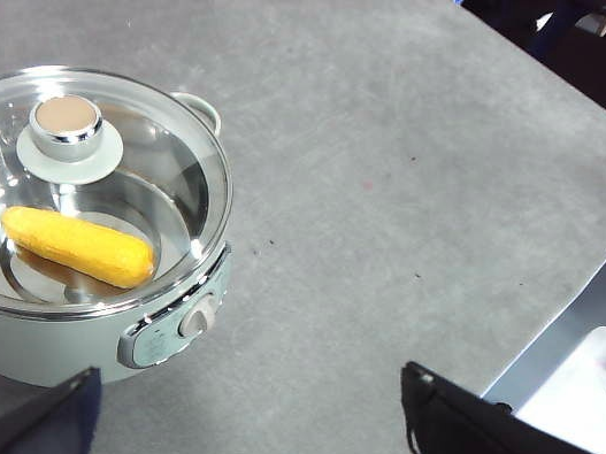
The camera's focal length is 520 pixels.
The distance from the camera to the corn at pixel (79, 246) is 16.4 inches.
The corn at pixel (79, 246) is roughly 1.6 inches across.
